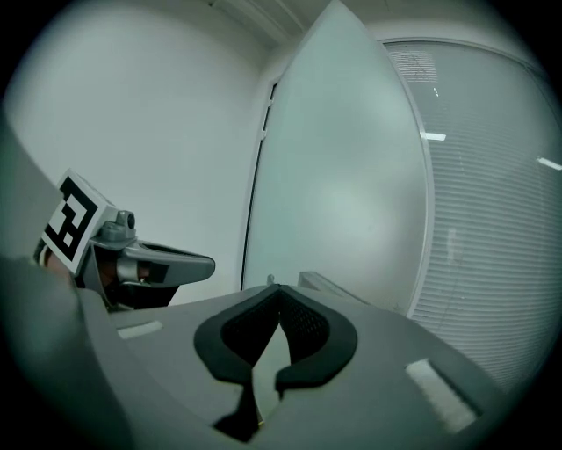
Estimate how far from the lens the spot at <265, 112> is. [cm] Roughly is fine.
Around 83 cm.
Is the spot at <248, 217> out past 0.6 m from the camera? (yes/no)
Yes.
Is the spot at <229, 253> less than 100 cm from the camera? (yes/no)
Yes.
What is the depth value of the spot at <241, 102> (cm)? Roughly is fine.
Around 76 cm.
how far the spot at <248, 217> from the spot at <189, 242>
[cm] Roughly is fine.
Around 41 cm.
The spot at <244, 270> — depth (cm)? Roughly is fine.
Around 84 cm.
